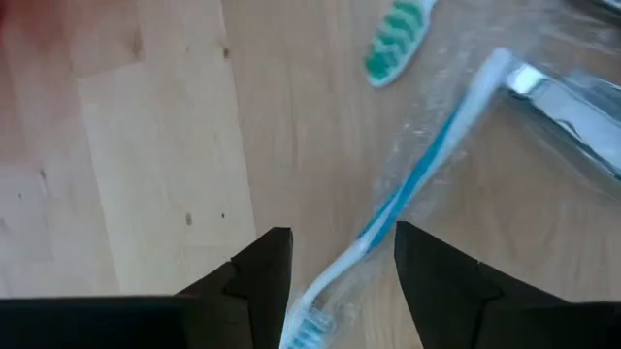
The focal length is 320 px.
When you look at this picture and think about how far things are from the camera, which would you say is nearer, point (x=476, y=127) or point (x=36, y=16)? point (x=476, y=127)
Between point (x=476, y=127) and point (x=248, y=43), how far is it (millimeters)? about 107 mm
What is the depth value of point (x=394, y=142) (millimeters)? about 135 mm
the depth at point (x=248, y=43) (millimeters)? about 146 mm
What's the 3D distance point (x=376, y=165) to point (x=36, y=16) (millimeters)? about 205 mm
